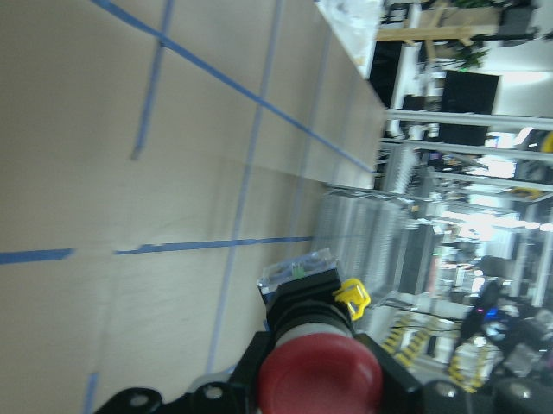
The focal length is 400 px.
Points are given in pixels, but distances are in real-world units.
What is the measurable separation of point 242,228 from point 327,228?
1.412 ft

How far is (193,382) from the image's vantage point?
2.049 ft

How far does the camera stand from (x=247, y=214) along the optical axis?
0.694 metres

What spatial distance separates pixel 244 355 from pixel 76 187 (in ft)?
1.036

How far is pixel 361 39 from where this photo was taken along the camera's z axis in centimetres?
109.3

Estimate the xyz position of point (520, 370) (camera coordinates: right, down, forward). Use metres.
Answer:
(0.251, 0.168, 0.414)

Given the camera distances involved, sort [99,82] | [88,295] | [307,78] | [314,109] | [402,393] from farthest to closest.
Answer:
1. [314,109]
2. [307,78]
3. [88,295]
4. [99,82]
5. [402,393]

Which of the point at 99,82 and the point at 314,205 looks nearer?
the point at 99,82

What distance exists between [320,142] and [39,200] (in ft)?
2.285

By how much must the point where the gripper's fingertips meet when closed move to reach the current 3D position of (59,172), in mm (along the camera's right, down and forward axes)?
(-211, -90, 202)

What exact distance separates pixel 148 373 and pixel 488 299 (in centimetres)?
45.1

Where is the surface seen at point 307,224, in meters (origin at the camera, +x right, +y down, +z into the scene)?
(0.069, 0.039, 0.976)

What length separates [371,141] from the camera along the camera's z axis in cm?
141.2

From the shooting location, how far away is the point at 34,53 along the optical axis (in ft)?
1.064

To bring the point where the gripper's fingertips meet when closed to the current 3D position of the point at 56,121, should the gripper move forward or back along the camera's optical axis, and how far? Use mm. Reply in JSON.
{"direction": "forward", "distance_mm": 191}

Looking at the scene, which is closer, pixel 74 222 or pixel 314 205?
pixel 74 222

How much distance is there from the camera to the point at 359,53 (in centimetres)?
110.2

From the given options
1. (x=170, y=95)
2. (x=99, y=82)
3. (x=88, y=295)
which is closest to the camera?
(x=99, y=82)

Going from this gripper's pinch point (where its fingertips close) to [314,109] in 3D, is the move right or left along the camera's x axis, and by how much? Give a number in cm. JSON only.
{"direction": "right", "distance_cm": 6.8}

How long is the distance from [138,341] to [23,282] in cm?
18.6

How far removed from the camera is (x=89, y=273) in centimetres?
41.2

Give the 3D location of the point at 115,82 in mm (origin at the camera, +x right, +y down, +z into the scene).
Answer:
(-164, -127, 401)

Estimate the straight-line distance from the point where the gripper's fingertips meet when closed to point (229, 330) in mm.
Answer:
579

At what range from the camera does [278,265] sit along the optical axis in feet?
0.615

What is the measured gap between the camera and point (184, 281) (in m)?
0.563

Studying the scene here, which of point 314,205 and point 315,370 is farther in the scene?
point 314,205

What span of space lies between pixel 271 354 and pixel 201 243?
0.478m
